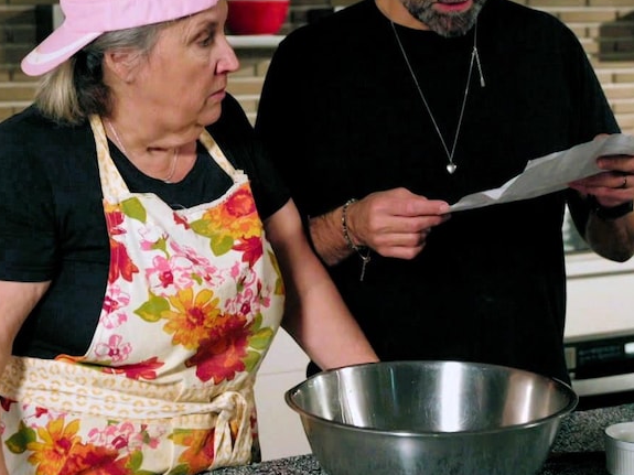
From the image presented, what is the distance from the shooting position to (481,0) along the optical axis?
2.02 meters

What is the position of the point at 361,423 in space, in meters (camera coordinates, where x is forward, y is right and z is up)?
(1.64, 0.06, -0.24)

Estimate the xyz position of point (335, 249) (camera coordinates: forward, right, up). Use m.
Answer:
(2.06, 0.03, -0.02)

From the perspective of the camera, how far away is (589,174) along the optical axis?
6.15ft

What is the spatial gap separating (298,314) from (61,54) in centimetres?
55

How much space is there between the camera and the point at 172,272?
5.45 ft

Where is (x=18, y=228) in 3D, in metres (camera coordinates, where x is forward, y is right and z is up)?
(1.56, -0.37, 0.01)

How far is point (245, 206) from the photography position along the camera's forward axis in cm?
176

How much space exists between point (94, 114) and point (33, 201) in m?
0.16

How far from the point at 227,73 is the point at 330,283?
41cm

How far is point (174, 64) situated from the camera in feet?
5.36

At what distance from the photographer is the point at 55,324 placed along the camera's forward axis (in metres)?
1.62

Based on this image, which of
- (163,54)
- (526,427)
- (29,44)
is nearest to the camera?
(526,427)

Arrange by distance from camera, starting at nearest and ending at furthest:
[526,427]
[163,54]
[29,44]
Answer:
[526,427] < [163,54] < [29,44]

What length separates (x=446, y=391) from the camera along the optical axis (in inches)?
65.0

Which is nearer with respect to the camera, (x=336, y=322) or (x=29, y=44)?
(x=336, y=322)

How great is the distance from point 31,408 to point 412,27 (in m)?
0.94

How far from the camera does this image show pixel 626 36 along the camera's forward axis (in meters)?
4.29

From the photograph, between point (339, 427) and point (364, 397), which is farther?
point (364, 397)

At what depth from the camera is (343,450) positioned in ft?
4.59

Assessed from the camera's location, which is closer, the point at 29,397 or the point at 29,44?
the point at 29,397

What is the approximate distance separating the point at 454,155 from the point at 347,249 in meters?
0.26

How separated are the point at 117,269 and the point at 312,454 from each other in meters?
0.35
